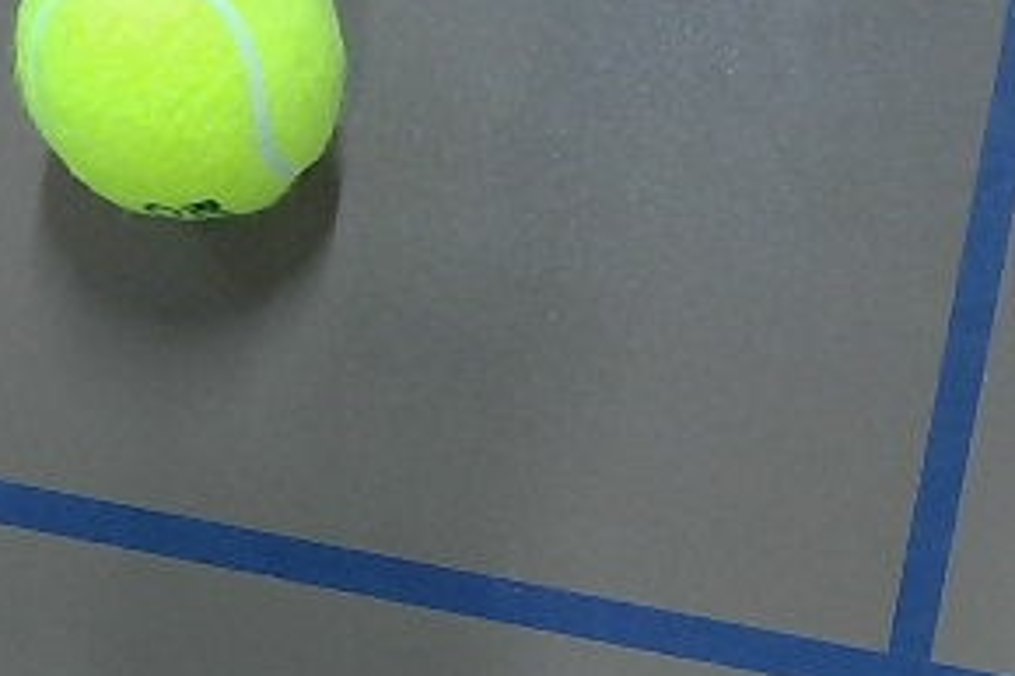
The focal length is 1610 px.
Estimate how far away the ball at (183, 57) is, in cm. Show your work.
True span ≈ 6.8 cm
Opposite edges: (15, 57), (344, 57)
Apparent span = 344 - 15 = 329 px
Distance from the camera = focal length × true span / apparent span = 1610 × 6.8 / 329 = 33.3 cm
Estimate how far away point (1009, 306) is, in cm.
38.0
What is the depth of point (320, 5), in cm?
34.1
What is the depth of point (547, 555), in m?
0.378
